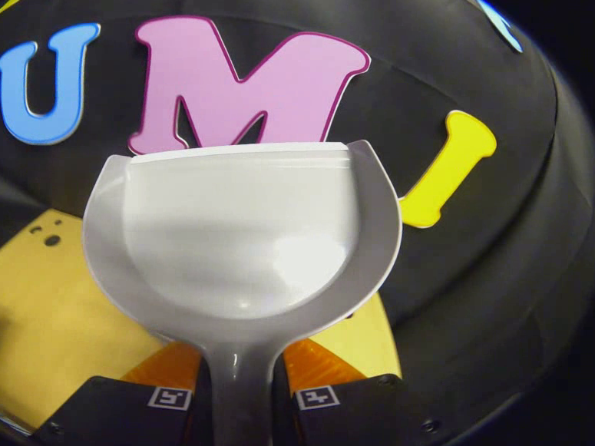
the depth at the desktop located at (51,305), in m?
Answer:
0.255 metres
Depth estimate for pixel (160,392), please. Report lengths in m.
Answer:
0.056 metres
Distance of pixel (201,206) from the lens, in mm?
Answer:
167 millimetres
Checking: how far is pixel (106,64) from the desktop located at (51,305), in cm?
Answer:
50.8 centimetres
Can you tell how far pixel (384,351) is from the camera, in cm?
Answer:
42.5 centimetres
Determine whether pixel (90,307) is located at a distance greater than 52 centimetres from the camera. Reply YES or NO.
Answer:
NO
